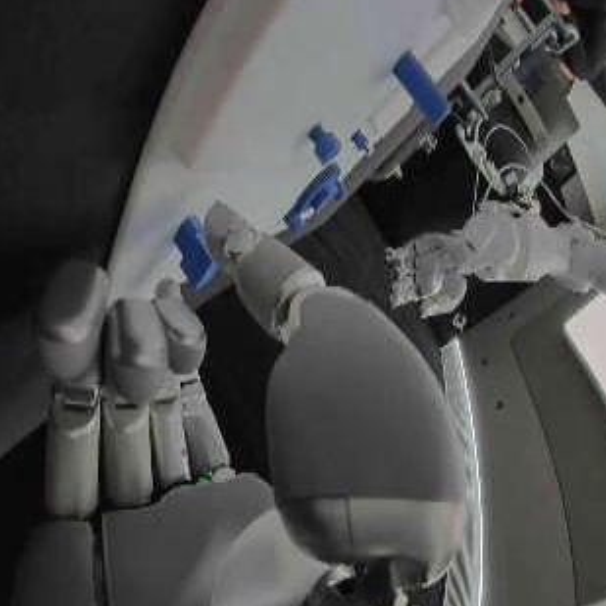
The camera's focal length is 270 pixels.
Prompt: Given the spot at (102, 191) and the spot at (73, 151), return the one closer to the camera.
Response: spot at (73, 151)

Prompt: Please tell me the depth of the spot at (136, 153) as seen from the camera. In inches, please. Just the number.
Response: 2.9

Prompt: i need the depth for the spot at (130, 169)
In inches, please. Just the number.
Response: 3.0

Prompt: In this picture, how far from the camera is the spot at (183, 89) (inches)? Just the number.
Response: 2.5

